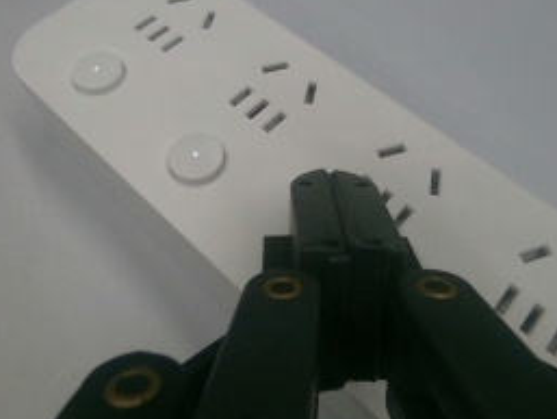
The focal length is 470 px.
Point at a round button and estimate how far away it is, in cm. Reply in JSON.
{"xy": [196, 159], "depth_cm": 12.0}
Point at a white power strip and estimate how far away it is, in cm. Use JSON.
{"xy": [204, 107], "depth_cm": 13.0}
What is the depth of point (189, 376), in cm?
6.0
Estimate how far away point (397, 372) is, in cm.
7.1
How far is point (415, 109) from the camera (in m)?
0.170
